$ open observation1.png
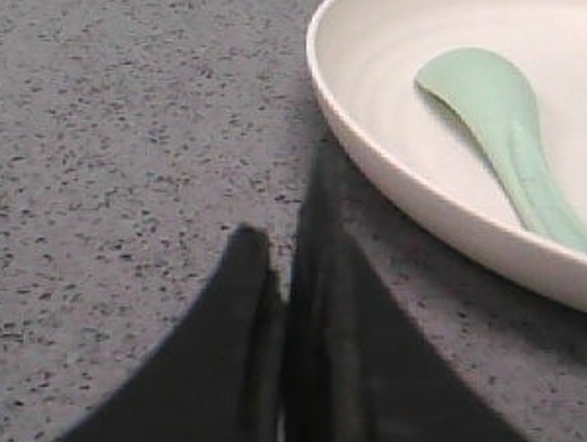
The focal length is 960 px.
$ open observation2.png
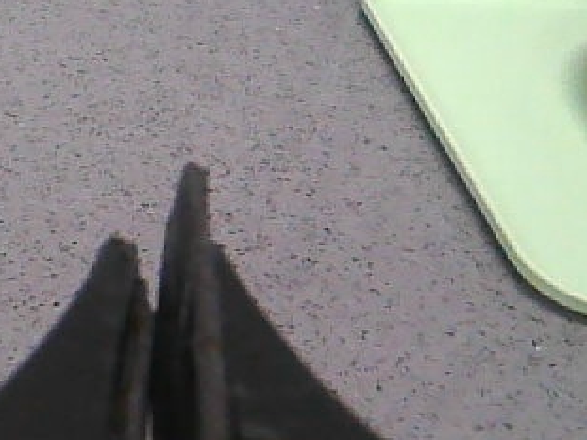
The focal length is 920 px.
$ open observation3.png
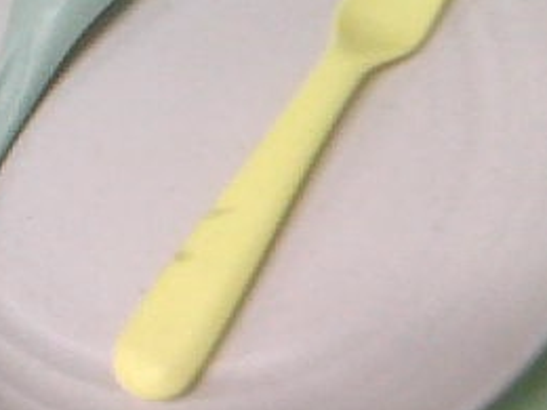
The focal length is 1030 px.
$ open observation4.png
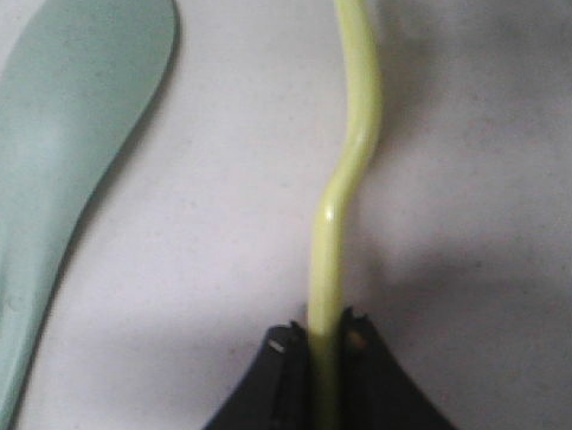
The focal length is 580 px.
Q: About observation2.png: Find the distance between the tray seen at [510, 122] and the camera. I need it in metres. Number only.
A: 0.491
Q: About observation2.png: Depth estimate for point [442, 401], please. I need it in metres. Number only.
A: 0.350
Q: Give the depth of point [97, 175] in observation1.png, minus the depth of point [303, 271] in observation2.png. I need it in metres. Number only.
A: -0.104
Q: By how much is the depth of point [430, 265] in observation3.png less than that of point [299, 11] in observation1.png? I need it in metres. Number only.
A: 0.139
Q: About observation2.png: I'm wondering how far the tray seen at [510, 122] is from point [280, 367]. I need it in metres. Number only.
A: 0.421
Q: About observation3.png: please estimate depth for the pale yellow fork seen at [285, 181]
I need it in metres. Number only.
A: 0.266
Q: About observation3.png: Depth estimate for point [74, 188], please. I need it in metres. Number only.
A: 0.281
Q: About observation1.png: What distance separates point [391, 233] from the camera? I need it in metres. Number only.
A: 0.268
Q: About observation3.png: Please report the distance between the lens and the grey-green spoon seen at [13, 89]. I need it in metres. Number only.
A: 0.287
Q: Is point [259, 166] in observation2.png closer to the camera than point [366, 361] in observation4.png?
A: nope
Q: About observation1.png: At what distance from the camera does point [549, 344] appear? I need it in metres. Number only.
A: 0.236
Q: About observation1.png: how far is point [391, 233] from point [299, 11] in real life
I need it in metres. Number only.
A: 0.163
